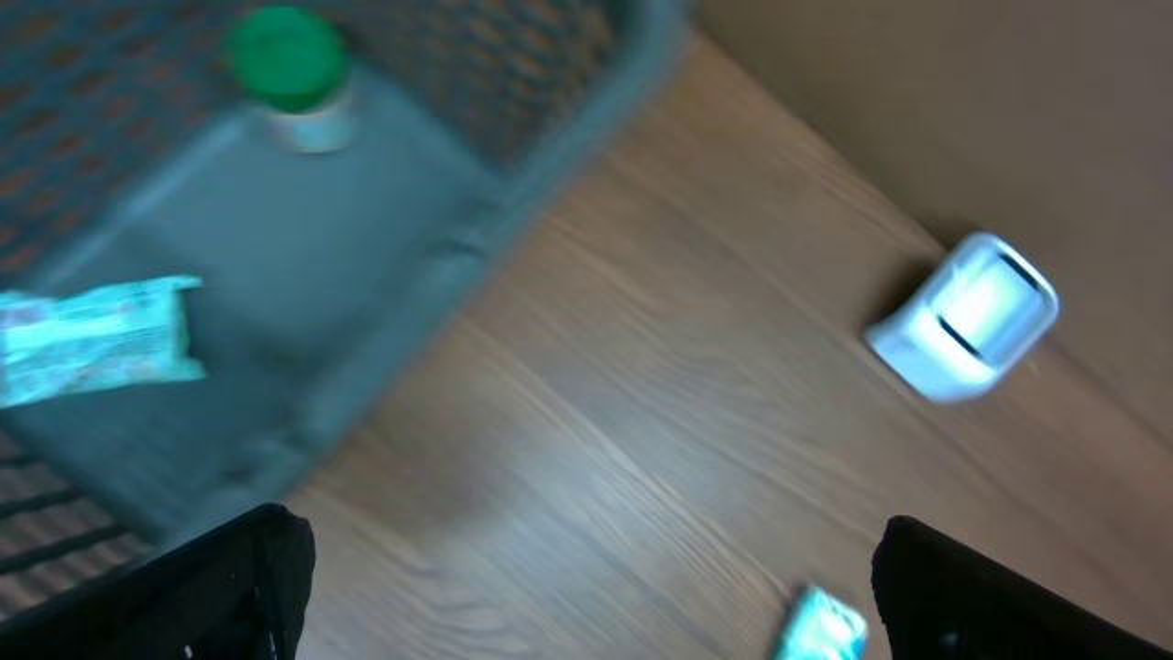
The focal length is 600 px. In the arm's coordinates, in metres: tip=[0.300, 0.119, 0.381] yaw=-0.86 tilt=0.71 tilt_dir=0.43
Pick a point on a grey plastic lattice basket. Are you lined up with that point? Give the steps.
Grey plastic lattice basket: at (339, 244)
Going straight down, the gripper lands at: (469, 479)
Offset right in the picture ≈ -0.108 m
Offset up in the picture ≈ 0.173 m
Picture right, in the arm's axes = (cos(yaw), sin(yaw)) = (cos(-0.86), sin(-0.86)) = (0.652, -0.758)
Picture up, in the arm's axes = (-sin(yaw), cos(yaw)) = (0.758, 0.652)
Move = offset right * picture right + offset up * picture up = -0.108 * (0.652, -0.758) + 0.173 * (0.758, 0.652) = (0.061, 0.195) m
Goal = tip + move = (0.300, 0.119) + (0.061, 0.195) = (0.361, 0.314) m
Length of the move = sqrt(0.061^2 + 0.195^2) = 0.204 m
Lined up (within 0.02 m)? 0.204 >= 0.02, so no
